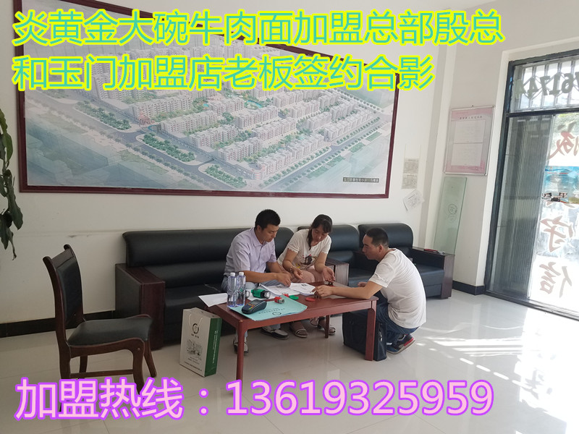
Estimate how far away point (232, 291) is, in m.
2.94
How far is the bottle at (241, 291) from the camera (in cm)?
302.7
